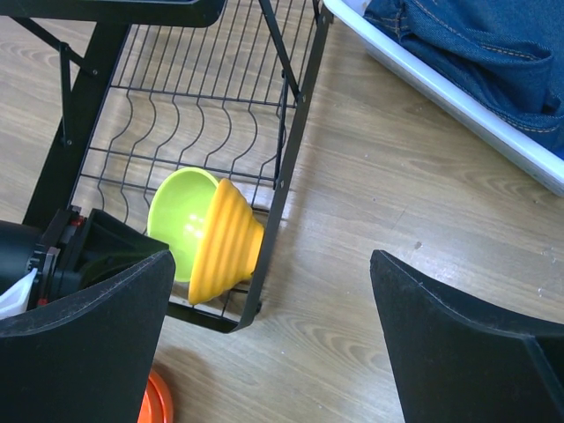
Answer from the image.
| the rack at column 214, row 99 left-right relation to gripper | left |
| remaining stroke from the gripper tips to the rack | 0.325 metres |
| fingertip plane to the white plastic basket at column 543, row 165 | 0.109 metres |
